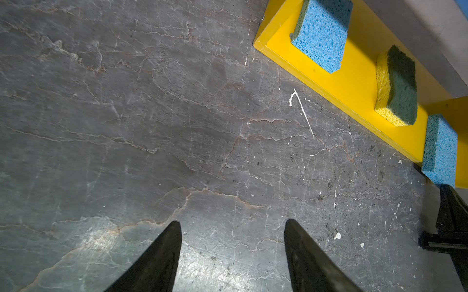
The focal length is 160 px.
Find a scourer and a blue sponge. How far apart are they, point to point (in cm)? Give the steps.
Scourer: pixel (397, 94), depth ≈ 25.2 cm
Blue sponge: pixel (320, 31), depth ≈ 21.6 cm
Offset across the image ≈ 15.4 cm
Depth offset = 25.2 - 21.6 = 3.6 cm
Distance = √(offset across the image² + depth offset²) = √(15.4² + 3.6²) = 15.8 cm
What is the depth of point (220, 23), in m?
0.192
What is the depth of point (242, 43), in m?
0.200
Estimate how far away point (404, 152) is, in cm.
29.7
